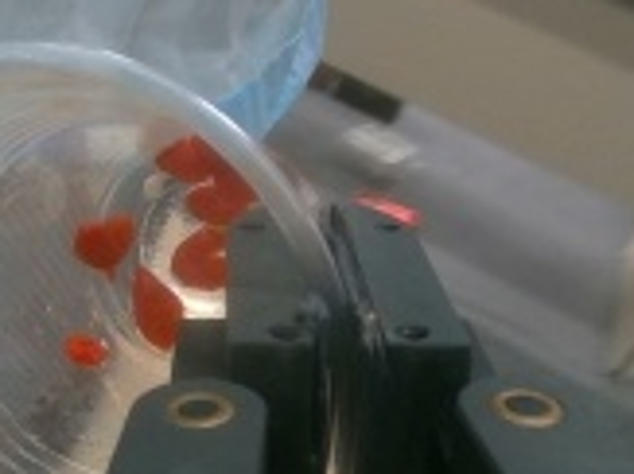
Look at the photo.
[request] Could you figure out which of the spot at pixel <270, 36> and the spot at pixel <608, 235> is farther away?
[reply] The spot at pixel <608, 235>
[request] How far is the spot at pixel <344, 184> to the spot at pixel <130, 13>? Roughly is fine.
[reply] Approximately 1.8 metres
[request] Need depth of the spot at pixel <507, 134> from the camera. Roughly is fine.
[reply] Approximately 1.6 metres
